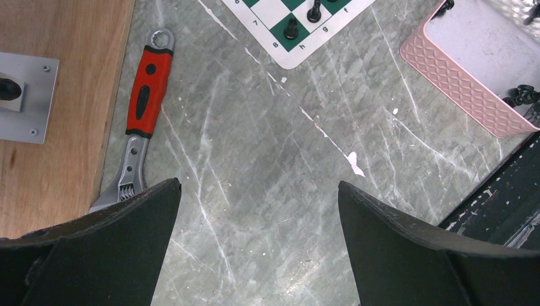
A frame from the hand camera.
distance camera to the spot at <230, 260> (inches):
12.5
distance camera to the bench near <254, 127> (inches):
13.1
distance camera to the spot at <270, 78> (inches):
13.3
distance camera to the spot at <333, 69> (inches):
13.4
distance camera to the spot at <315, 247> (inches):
12.7
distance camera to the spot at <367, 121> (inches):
13.2
